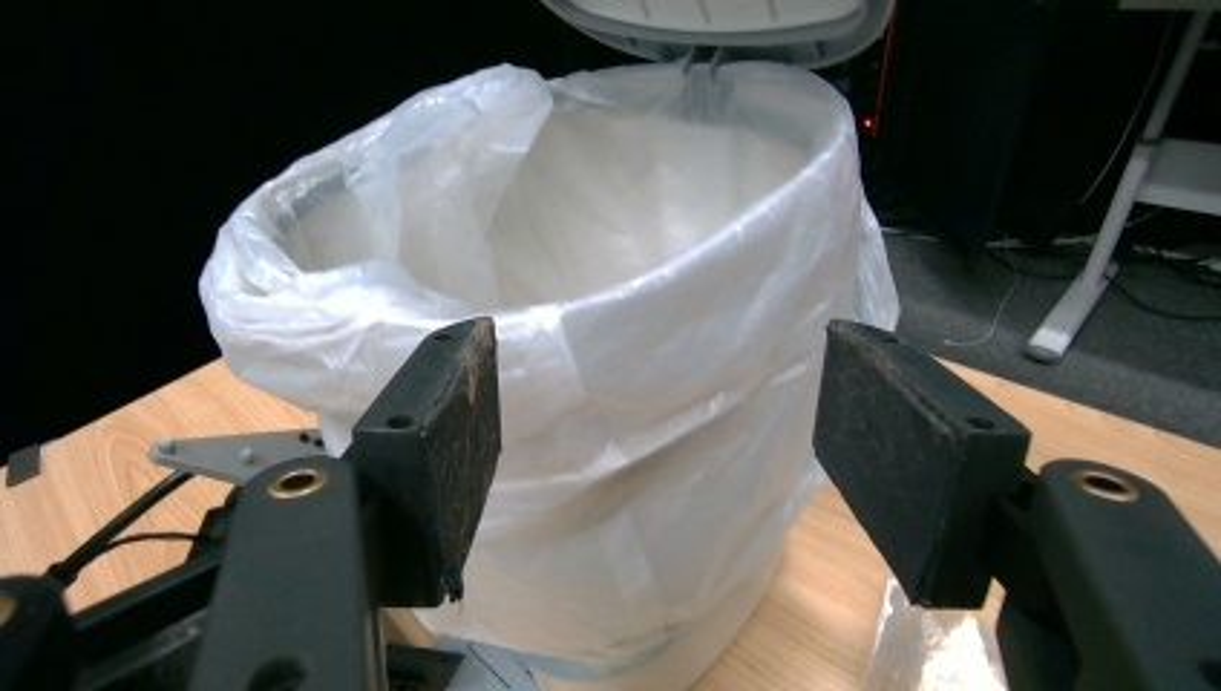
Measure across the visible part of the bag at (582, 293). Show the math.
Actual size ≈ 24.1 cm
Edges: (426, 89), (780, 552)
Size in pixels = √((780 - 426)² + (552 - 89)²) = 583 px
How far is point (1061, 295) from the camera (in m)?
1.546
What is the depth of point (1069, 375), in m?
1.322
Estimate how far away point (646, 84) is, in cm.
29.7
